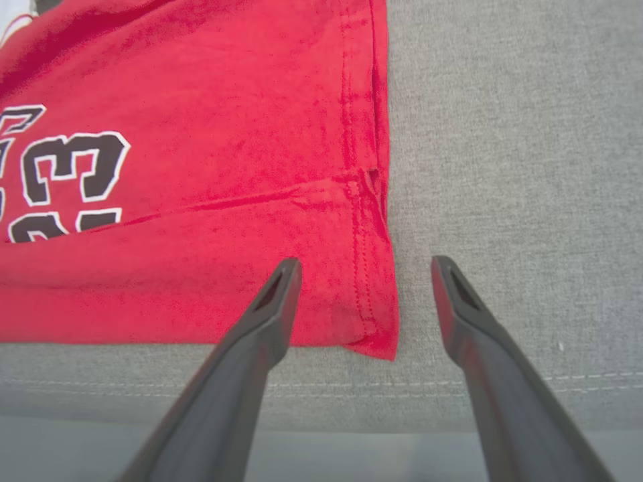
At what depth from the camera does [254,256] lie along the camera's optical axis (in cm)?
16.4

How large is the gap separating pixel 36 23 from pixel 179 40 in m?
0.10

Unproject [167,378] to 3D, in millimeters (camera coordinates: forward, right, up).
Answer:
(183, -81, -73)

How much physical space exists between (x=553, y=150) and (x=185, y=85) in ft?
0.67

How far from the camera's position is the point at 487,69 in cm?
16.0

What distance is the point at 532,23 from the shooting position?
16.0 centimetres

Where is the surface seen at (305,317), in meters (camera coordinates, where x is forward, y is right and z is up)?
(0.157, -0.007, -0.036)

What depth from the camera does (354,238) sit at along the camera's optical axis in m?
0.15

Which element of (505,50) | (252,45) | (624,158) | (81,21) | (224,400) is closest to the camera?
(224,400)

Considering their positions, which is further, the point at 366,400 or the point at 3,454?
the point at 3,454

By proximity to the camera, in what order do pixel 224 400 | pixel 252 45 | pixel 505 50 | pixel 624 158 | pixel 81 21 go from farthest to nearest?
pixel 81 21
pixel 252 45
pixel 505 50
pixel 624 158
pixel 224 400

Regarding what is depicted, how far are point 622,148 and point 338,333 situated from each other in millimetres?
156

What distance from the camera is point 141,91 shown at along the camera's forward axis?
0.695 feet

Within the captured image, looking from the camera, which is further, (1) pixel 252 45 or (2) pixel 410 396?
(1) pixel 252 45

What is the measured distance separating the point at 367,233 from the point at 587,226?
98 millimetres

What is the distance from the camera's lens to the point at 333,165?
6.53 inches

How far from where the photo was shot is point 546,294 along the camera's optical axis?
136 mm

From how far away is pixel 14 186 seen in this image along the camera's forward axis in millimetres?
221

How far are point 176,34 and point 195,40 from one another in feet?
0.05

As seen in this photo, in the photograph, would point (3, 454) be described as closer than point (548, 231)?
No

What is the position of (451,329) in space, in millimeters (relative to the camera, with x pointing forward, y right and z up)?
(84, 34, -23)

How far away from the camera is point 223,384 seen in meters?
0.07

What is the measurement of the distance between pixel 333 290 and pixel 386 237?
3.4cm
